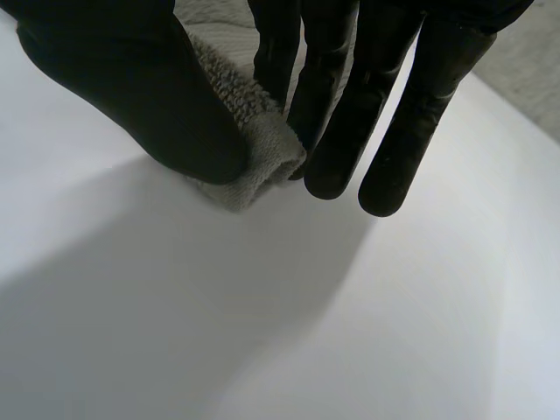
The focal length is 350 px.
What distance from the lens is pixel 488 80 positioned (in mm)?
532

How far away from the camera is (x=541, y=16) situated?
470mm
